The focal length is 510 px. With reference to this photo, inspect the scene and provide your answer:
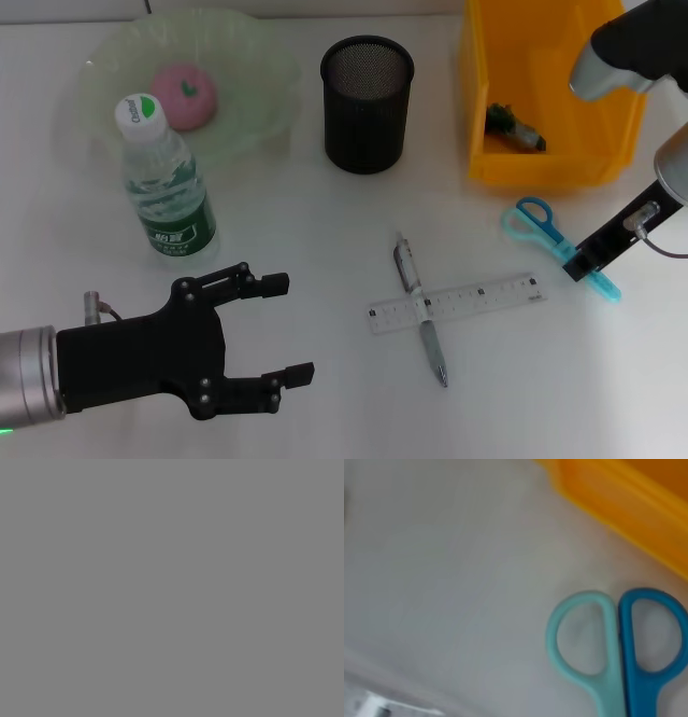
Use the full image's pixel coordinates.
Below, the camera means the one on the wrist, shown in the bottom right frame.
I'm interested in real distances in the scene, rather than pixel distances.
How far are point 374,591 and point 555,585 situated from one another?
0.235 ft

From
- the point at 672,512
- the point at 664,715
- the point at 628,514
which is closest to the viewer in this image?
the point at 672,512

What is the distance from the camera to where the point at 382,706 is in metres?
0.196

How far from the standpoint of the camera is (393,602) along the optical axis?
203mm

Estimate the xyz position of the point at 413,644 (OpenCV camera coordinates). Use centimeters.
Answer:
(-4.0, 2.2, 20.0)

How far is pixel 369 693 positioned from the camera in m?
0.197

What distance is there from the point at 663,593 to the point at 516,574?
56mm

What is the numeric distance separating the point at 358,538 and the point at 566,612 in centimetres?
8.8

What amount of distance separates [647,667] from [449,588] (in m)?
0.081

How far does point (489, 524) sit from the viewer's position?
20.4 centimetres

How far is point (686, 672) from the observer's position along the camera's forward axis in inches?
7.63

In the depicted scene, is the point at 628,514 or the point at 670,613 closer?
the point at 628,514

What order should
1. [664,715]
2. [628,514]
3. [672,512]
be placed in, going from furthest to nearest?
[664,715], [628,514], [672,512]

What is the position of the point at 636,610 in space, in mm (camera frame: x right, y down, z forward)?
(46, 9, 198)

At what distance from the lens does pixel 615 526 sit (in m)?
0.166

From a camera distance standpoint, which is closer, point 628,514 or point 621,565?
point 628,514

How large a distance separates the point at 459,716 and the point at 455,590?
48 millimetres

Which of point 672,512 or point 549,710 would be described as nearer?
point 672,512

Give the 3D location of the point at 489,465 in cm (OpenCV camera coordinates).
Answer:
(-1.1, -5.0, 20.7)

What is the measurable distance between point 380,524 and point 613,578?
95 mm

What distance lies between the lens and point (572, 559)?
20.1 cm

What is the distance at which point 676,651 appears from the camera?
0.195 meters

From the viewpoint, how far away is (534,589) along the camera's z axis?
201 millimetres
